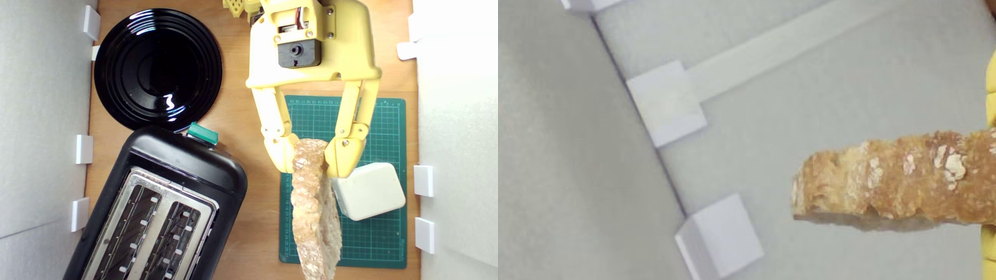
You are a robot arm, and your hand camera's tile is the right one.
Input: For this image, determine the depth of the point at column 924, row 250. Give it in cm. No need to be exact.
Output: Around 70 cm.
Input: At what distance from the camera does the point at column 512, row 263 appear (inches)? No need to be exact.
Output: Around 14 in.
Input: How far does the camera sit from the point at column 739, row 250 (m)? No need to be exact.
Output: Around 0.61 m.
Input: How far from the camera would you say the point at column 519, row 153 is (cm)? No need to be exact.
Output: Around 39 cm.
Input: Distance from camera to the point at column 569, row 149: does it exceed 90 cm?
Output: No.
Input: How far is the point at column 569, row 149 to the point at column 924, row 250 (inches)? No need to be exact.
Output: Around 18 in.
